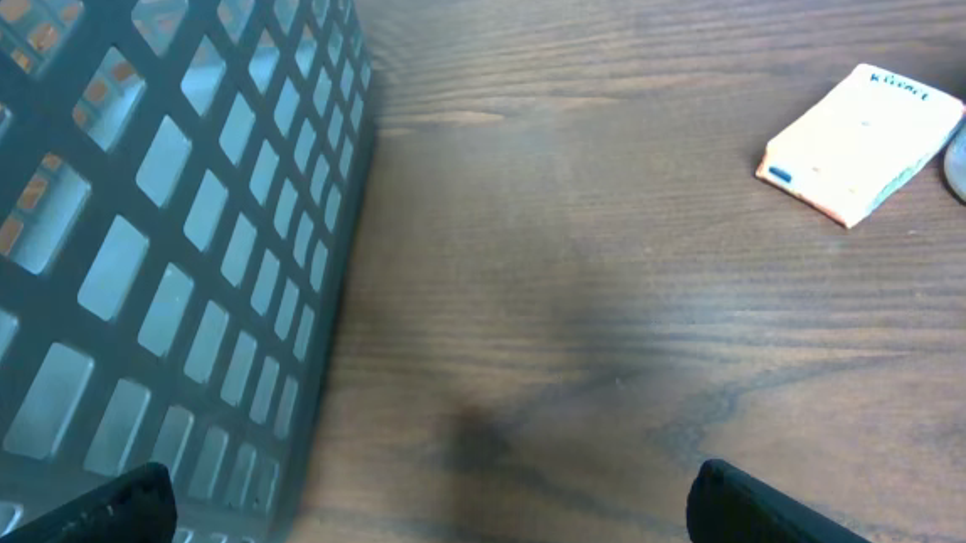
> How would you describe where the grey basket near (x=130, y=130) is, relative to the fingers, on all three gripper axes?
left 7.4 cm / up 5.0 cm / forward 6.8 cm
